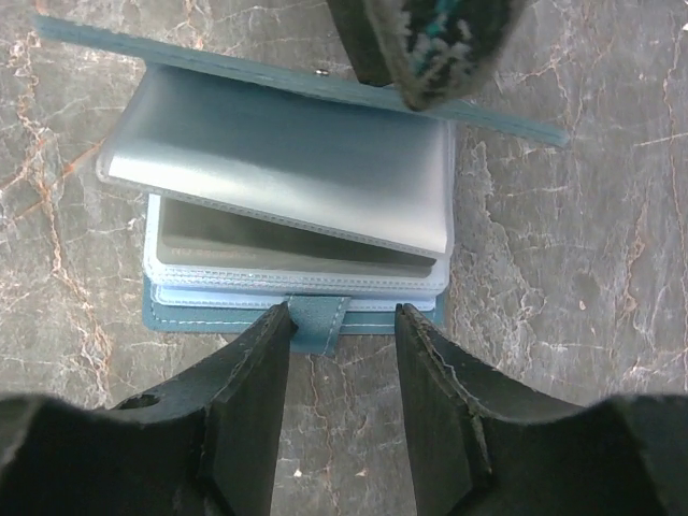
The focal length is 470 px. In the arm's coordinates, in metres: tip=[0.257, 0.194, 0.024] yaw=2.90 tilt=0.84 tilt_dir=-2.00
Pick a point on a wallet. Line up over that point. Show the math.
Wallet: pixel (292, 171)
Going straight down, the gripper lands at: (339, 310)
Gap right in the image ≈ -0.017 m
Gap up in the image ≈ 0.041 m
Image right, in the arm's axes = (cos(yaw), sin(yaw)) = (cos(2.90), sin(2.90)) = (-0.971, 0.239)
Image up, in the arm's axes = (-sin(yaw), cos(yaw)) = (-0.239, -0.971)
Move = gap right * image right + gap up * image up = -0.017 * (-0.971, 0.239) + 0.041 * (-0.239, -0.971) = (0.007, -0.044) m
New position = tip + move = (0.257, 0.194) + (0.007, -0.044) = (0.264, 0.150) m
Length of the move = sqrt(0.007^2 + (-0.044)^2) = 0.045 m
Lined up before the move (within 0.02 m)? 0.045 >= 0.02, so no
